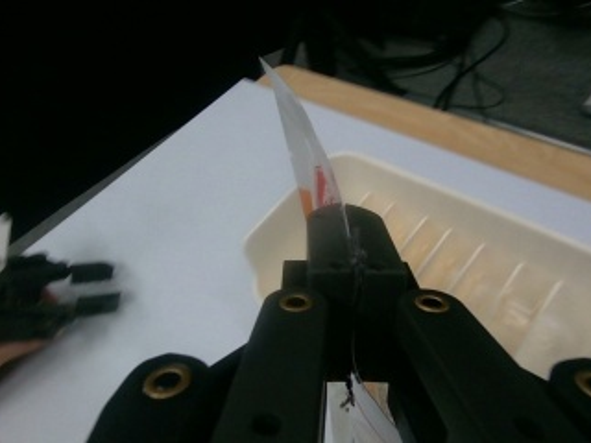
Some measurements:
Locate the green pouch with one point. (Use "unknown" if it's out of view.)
unknown
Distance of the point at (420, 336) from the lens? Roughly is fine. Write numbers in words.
Sixty-four millimetres
